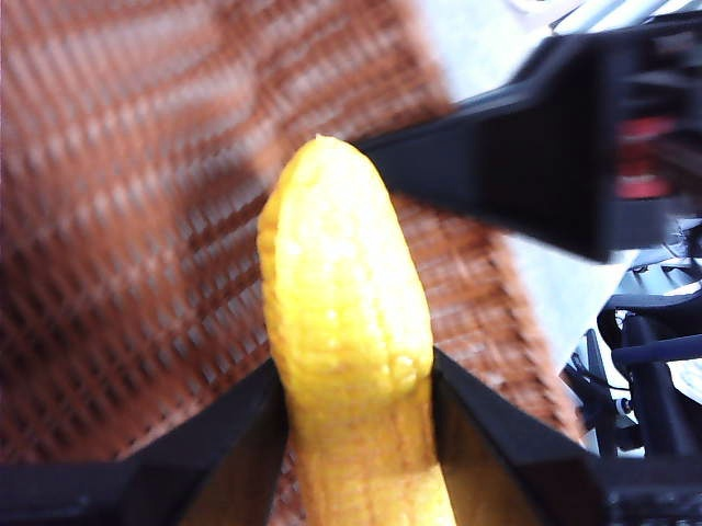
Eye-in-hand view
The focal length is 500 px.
Q: Depth check: is the point at <149, 398> in front of the point at <302, 351> from the camera's point of view? Format: JSON
A: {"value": false}
Q: Depth check: is the point at <460, 212> in front of the point at <205, 141> from the camera's point of view? Format: JSON
A: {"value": true}
Q: Depth check: is the point at <213, 88> in front of the point at <4, 148> from the camera's point of view? Format: JSON
A: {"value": false}
